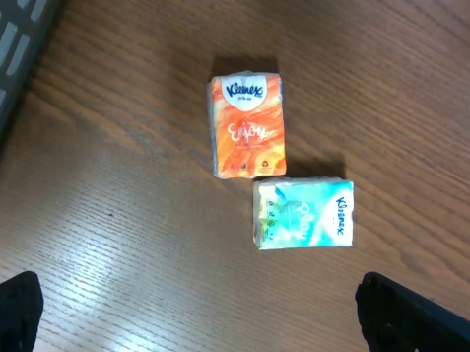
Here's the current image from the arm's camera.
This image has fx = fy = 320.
(1) From this photo, how wide is the orange Kleenex pack in cm? Don't use digits.
Solution: five centimetres
(2) How far off is the orange Kleenex pack from whoever took this picture in cm? Don't use digits.
Solution: twenty-three centimetres
(3) Hey, how wide's the green packet in cm? Don't use digits.
Solution: five centimetres
